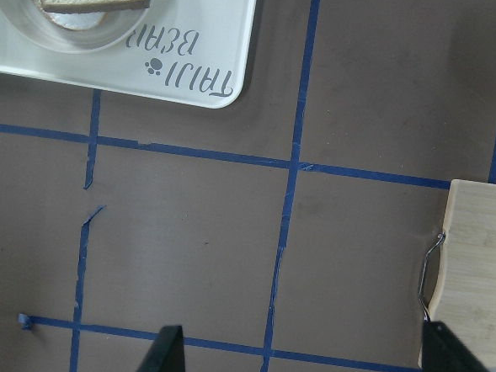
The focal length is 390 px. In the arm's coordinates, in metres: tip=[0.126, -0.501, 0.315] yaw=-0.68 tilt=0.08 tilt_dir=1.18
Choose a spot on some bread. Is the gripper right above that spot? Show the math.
Bread: at (56, 1)
Spot straight below the gripper: (287, 229)
Error right in the picture ≈ -0.236 m
Error up in the picture ≈ 0.249 m
Picture right, in the arm's axes = (cos(yaw), sin(yaw)) = (cos(-0.68), sin(-0.68)) = (0.778, -0.629)
Picture up, in the arm's axes = (-sin(yaw), cos(yaw)) = (0.629, 0.778)
Move = error right * picture right + error up * picture up = -0.236 * (0.778, -0.629) + 0.249 * (0.629, 0.778) = (-0.027, 0.342) m
New position = tip + move = (0.126, -0.501) + (-0.027, 0.342) = (0.099, -0.159) m
Length of the move = sqrt((-0.027)^2 + 0.342^2) = 0.343 m
Lined up (within 0.02 m)? 0.343 >= 0.02, so no
